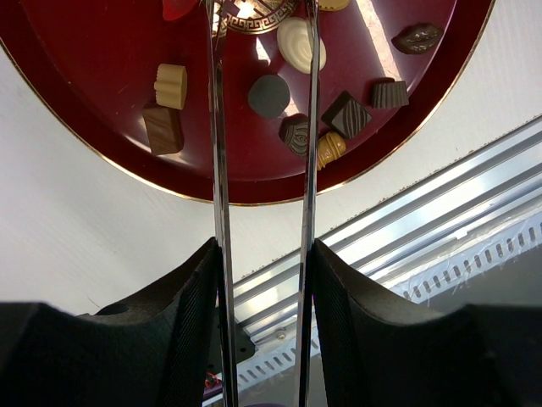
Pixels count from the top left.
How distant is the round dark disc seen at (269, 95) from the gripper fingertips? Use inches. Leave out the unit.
4.6
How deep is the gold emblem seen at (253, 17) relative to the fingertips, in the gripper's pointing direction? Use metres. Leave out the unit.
0.148
